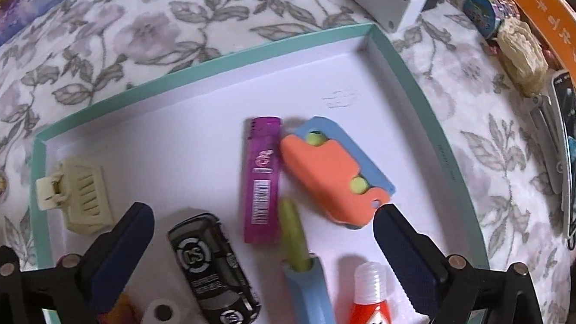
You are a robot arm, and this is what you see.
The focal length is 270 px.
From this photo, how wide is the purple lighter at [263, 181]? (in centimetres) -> Around 2.1 cm
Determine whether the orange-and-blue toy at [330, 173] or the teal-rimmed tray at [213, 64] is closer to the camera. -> The orange-and-blue toy
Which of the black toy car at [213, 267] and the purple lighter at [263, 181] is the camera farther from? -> The purple lighter
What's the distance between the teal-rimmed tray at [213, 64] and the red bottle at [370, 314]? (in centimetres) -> Around 17.8 cm
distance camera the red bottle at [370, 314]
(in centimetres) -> Around 10.8 cm
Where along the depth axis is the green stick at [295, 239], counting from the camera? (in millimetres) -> Around 117 mm
